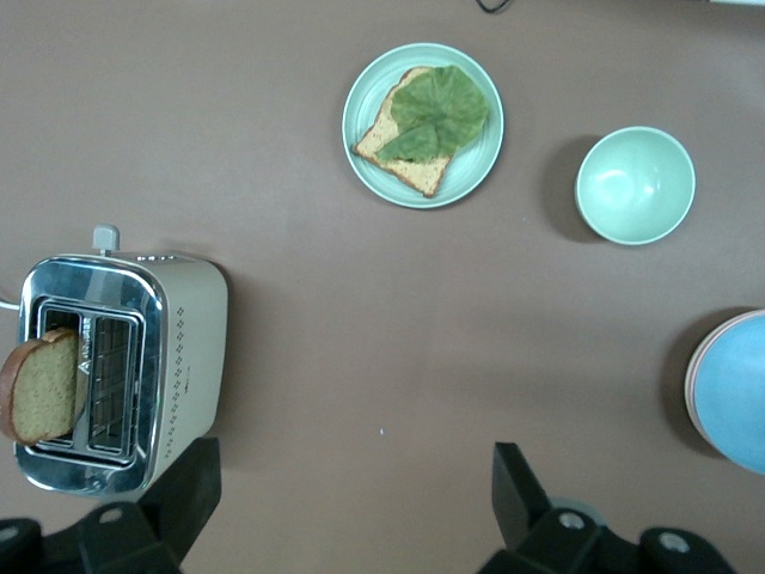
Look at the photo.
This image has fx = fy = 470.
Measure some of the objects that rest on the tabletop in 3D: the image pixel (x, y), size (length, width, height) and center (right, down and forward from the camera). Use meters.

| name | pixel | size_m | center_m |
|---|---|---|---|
| mint green bowl | [636, 185] | [0.133, 0.130, 0.043] | [0.304, -0.121, 0.563] |
| mint green plate | [473, 163] | [0.198, 0.198, 0.016] | [0.050, -0.202, 0.586] |

